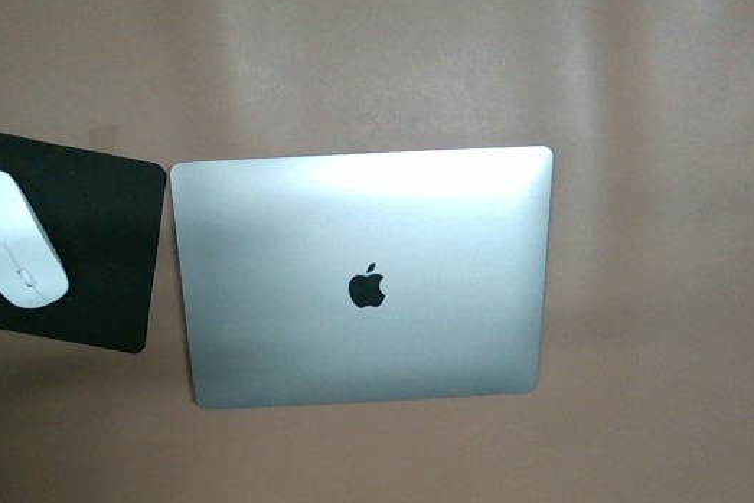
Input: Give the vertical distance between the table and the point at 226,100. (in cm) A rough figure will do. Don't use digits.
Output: zero centimetres
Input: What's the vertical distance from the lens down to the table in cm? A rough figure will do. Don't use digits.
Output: forty-six centimetres
